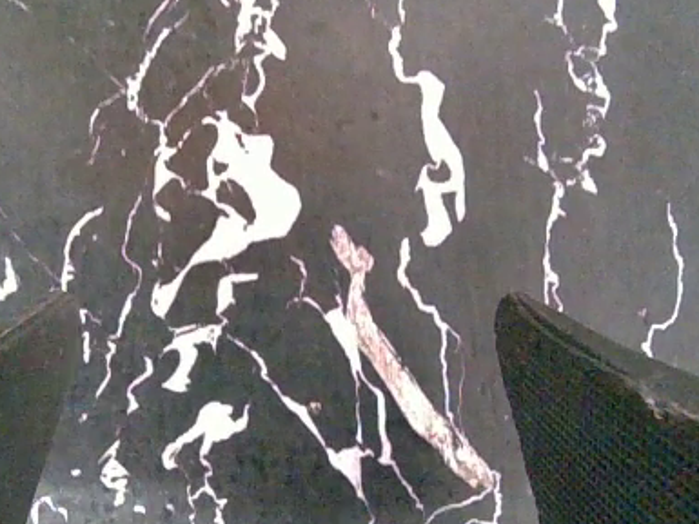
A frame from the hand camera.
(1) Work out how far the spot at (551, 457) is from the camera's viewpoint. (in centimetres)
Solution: About 12.4 cm.
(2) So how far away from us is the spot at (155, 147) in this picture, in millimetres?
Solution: About 192 mm.
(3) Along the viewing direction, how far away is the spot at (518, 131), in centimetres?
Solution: About 20.6 cm.
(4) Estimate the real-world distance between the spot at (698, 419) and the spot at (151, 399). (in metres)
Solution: About 0.128 m.
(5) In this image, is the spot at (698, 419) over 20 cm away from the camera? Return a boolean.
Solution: False
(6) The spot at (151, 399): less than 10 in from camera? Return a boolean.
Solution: True
